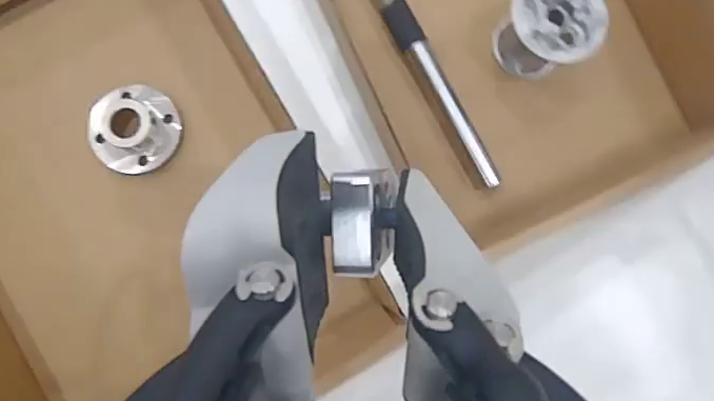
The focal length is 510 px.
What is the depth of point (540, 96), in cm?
33.4
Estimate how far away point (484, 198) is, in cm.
32.5
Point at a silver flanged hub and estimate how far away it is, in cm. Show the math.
Pixel: (134, 132)
Opposite edges: (95, 153), (173, 106)
Size in the image = sqrt((173 - 95)^2 + (153 - 106)^2) = 91 px
Real size: about 5.5 cm
Distance = focal length * real size / size in the image = 510 * 5.5 / 91 = 30.8 cm
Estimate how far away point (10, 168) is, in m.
0.30
